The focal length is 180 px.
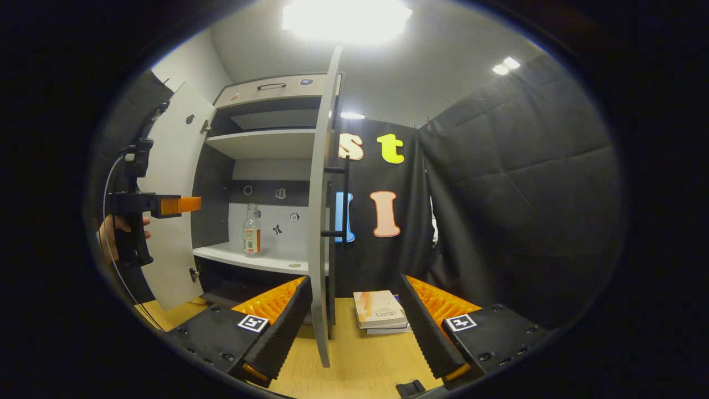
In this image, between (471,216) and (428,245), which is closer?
(471,216)

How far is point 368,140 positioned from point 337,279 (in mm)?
1068

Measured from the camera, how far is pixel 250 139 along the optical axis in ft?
1.708

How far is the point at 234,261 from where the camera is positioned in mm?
431

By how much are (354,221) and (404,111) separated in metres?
1.228

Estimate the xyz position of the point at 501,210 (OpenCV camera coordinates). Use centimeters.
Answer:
(64.1, 3.7, 58.1)

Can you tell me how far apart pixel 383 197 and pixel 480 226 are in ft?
2.049

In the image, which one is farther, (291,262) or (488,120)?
(488,120)

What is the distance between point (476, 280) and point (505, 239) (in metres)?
0.280

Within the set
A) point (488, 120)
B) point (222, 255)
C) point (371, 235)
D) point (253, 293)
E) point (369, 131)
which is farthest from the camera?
point (369, 131)

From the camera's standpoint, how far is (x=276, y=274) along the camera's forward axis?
0.684 meters

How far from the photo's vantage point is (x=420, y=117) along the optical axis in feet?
4.562

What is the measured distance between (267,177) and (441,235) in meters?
1.064

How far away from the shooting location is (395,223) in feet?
3.600

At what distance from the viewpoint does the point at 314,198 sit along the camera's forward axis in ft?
0.783

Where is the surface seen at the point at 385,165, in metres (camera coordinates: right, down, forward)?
(0.209, -0.293, 1.180)

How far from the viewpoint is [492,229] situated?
0.628m

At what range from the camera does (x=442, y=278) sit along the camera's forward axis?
0.906 meters

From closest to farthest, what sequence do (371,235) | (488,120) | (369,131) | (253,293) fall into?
1. (253,293)
2. (488,120)
3. (371,235)
4. (369,131)

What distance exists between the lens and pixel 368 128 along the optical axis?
124.4 cm

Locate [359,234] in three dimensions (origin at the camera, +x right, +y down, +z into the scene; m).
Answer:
(0.026, 0.204, 1.025)

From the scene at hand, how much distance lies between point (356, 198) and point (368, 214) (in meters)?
0.136

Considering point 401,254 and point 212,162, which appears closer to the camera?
point 212,162
